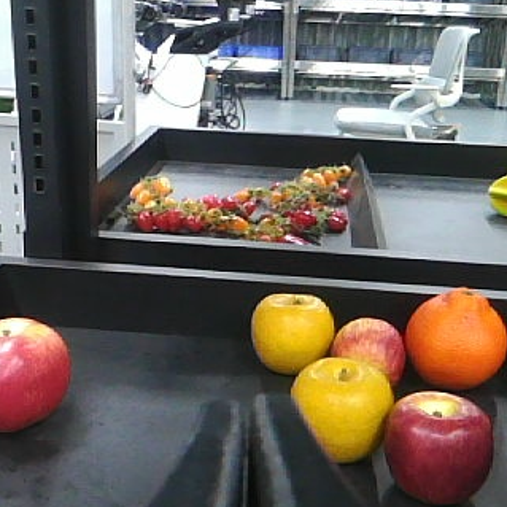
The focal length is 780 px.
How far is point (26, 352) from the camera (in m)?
0.623
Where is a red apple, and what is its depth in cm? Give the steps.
Position in the image: (8, 363)
Opposite edges: (10, 318), (10, 431)
Size in pixels = 431 - 318 = 113 px
Physical size ~ 9.1 cm
Distance = focal length * physical size / size in pixels = 780 * 9.1 / 113 = 62.8 cm
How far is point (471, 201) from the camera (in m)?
1.431
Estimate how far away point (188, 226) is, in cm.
118.9
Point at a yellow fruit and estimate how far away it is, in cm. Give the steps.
Position in the image: (345, 399)
Opposite edges: (324, 358), (373, 451)
Size in pixels = sqrt((373 - 324)**2 + (451 - 358)**2) = 105 px
Physical size ~ 8.2 cm
Distance = focal length * physical size / size in pixels = 780 * 8.2 / 105 = 60.9 cm
